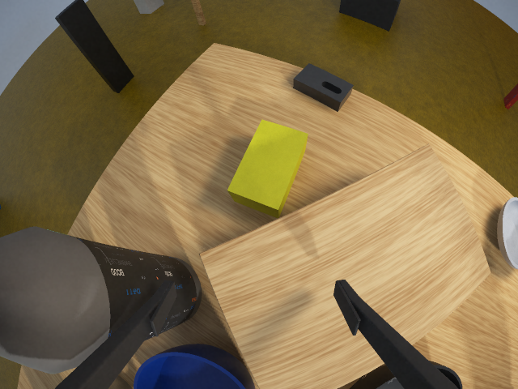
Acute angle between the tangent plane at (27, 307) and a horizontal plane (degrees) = 64 deg
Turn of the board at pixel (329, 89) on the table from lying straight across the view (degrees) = 38 deg
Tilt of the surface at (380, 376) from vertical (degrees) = 5 deg
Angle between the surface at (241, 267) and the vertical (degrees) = 90 deg
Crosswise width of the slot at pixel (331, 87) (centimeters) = 1 cm
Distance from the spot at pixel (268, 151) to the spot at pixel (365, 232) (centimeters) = 11 cm
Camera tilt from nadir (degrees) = 19 deg
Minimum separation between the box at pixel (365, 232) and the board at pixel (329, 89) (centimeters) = 10 cm
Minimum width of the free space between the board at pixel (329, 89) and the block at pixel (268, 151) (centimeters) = 7 cm
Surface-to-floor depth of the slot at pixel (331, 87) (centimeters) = 1 cm
